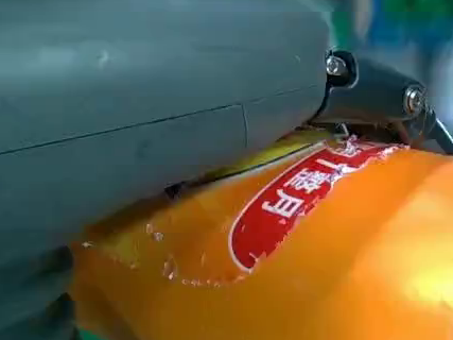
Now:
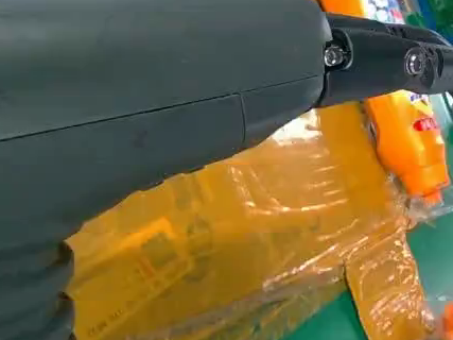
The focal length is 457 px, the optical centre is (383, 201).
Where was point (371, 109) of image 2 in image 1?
hidden
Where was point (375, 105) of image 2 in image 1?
hidden
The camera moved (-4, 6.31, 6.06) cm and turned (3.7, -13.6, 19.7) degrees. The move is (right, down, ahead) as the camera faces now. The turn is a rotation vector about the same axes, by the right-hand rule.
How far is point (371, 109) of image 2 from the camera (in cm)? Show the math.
In image 1: hidden, so can't triangulate
Depth ≈ 49.6 cm
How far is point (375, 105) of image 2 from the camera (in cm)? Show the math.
In image 1: hidden, so can't triangulate
Depth ≈ 49.1 cm
